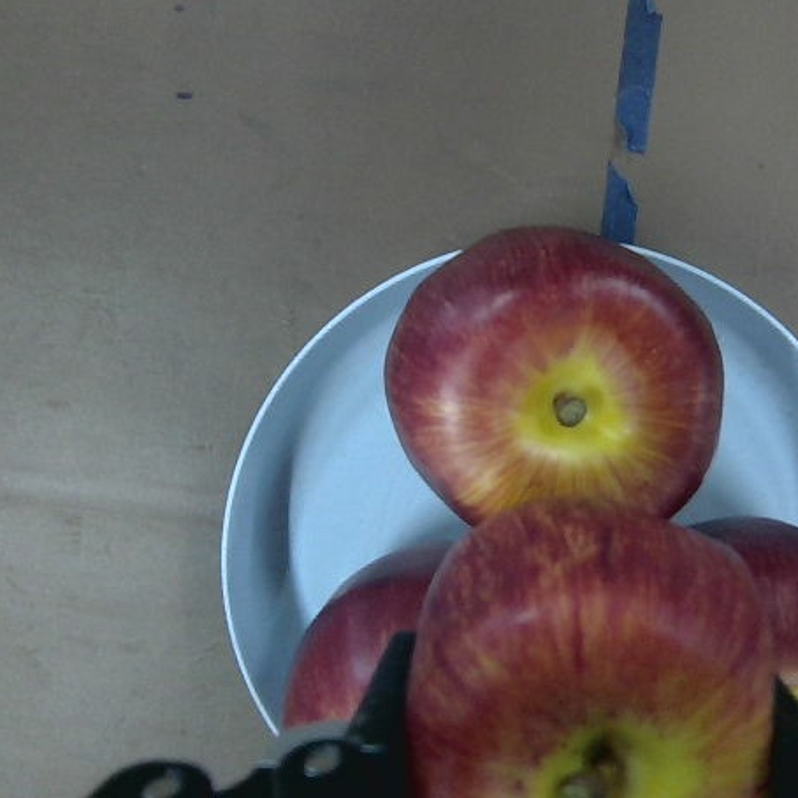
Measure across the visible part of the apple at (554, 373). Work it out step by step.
True span ≈ 7.4 cm
Edge pixels: (385, 380), (721, 367)
Span in pixels = √((721 − 385)² + (380 − 367)²) = 336 px
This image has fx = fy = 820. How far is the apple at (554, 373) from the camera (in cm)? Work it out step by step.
Depth = focal length × true span / span in pixels = 820 × 7.4 / 336 = 18.1 cm
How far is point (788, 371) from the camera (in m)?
0.223
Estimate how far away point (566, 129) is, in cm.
23.2
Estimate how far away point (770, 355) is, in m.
0.222
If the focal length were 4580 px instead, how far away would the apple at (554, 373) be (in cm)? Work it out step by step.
Depth = focal length × true span / span in pixels = 4580 × 7.4 / 336 = 100.9 cm
